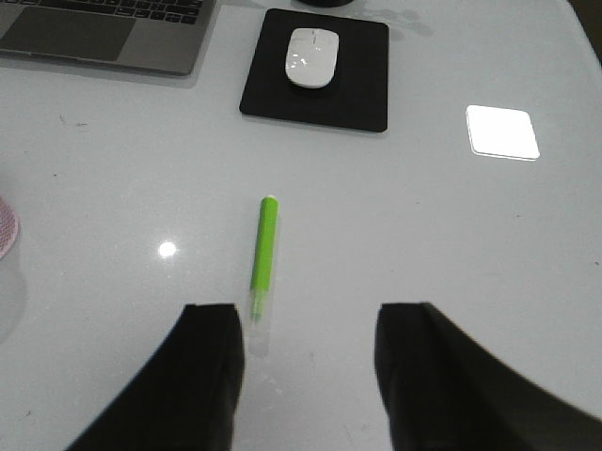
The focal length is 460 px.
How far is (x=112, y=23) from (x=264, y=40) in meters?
0.185

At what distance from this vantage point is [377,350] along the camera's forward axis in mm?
109

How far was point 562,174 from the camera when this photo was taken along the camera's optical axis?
1.599 feet

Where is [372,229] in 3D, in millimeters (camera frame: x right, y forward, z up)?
(69, 429, -14)

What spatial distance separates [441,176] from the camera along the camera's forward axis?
47.3cm

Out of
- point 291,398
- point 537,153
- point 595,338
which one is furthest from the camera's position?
point 537,153

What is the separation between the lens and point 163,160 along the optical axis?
1.506 ft

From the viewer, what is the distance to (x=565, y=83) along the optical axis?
0.579m

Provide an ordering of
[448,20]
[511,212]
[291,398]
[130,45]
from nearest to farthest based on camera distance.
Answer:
[291,398] < [511,212] < [130,45] < [448,20]

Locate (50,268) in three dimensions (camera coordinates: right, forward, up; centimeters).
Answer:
(-20.3, 38.3, -4.4)

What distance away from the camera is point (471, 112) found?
0.535m

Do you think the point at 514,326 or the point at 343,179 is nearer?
the point at 514,326

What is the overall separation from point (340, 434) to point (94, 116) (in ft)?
1.273

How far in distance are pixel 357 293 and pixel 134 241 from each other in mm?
197

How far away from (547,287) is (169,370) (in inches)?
15.85

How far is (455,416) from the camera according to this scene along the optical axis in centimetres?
7.9

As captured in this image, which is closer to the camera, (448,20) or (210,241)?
(210,241)

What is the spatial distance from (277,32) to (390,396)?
0.568 metres

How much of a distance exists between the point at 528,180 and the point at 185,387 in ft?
1.561

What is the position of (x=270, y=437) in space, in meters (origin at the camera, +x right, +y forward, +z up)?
(-0.019, 0.322, -0.154)

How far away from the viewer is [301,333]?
36.7cm

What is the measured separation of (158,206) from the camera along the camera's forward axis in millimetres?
427
